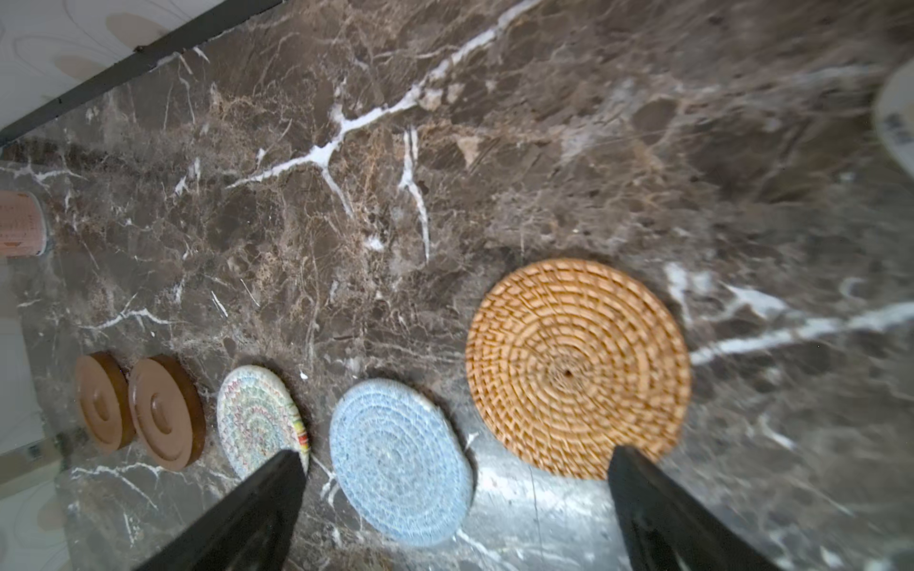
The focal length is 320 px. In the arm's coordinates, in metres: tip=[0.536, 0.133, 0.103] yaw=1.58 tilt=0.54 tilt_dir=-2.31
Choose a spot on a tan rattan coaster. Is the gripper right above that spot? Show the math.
Tan rattan coaster: at (579, 373)
Spot straight below the gripper: (520, 370)
Gap right in the picture ≈ 0.029 m
Gap up in the picture ≈ 0.003 m
Picture right, in the arm's axes = (cos(yaw), sin(yaw)) = (cos(1.58), sin(1.58)) = (-0.009, 1.000)
Picture up, in the arm's axes = (-sin(yaw), cos(yaw)) = (-1.000, -0.009)
Move = gap right * picture right + gap up * picture up = 0.029 * (-0.009, 1.000) + 0.003 * (-1.000, -0.009) = (-0.003, 0.029) m
Goal = tip + move = (0.536, 0.133) + (-0.003, 0.029) = (0.533, 0.162) m
Length of the move = sqrt((-0.003)^2 + 0.029^2) = 0.029 m
Lined up (within 0.02 m)? 0.029 >= 0.02, so no
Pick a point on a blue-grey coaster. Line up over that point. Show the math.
Blue-grey coaster: at (401, 467)
Spot straight below the gripper: (520, 370)
Gap right in the picture ≈ -0.076 m
Gap up in the picture ≈ -0.072 m
Picture right, in the arm's axes = (cos(yaw), sin(yaw)) = (cos(1.58), sin(1.58)) = (-0.009, 1.000)
Picture up, in the arm's axes = (-sin(yaw), cos(yaw)) = (-1.000, -0.009)
Move = gap right * picture right + gap up * picture up = -0.076 * (-0.009, 1.000) + (-0.072) * (-1.000, -0.009) = (0.073, -0.075) m
Goal = tip + move = (0.536, 0.133) + (0.073, -0.075) = (0.609, 0.058) m
Length of the move = sqrt(0.073^2 + (-0.075)^2) = 0.105 m
Lined up before the move (within 0.02 m)? 0.105 >= 0.02, so no
